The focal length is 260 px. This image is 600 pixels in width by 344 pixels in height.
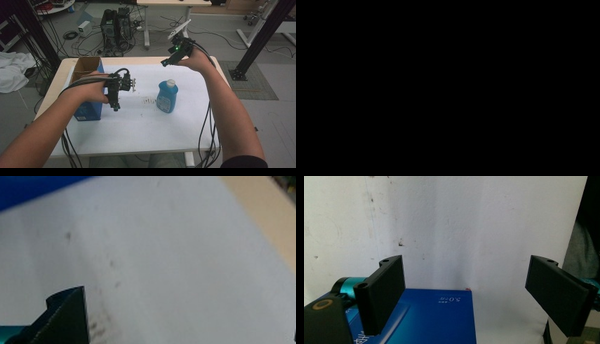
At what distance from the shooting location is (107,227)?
0.38 metres

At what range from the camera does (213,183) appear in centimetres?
41.2

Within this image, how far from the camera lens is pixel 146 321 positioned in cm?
31.7

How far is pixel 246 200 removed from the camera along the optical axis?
1.316 feet

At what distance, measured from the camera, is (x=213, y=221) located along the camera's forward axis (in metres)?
0.38

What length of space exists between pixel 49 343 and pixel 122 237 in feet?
1.00

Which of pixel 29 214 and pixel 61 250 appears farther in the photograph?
pixel 29 214

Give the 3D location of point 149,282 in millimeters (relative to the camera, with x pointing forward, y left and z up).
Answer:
(340, -2, -30)

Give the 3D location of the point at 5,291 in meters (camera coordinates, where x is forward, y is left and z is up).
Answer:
(0.340, 0.180, -0.040)

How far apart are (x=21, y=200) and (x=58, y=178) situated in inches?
2.43

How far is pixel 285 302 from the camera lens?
324 millimetres

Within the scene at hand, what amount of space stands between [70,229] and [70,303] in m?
0.31

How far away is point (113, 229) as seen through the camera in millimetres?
377

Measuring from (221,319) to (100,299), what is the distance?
15.3 cm

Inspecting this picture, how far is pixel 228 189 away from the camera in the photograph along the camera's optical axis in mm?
407

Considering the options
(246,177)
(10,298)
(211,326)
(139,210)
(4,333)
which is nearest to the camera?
(4,333)

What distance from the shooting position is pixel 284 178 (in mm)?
1407

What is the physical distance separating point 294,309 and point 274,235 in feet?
0.37

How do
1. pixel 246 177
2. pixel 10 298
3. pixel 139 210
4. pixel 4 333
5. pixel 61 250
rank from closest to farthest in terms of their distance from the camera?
1. pixel 4 333
2. pixel 10 298
3. pixel 61 250
4. pixel 139 210
5. pixel 246 177

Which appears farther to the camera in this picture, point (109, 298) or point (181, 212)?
point (181, 212)

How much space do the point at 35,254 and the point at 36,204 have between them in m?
0.08

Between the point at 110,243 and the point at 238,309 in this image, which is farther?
the point at 110,243

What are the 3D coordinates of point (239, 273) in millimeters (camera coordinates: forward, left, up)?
(343, -123, -18)
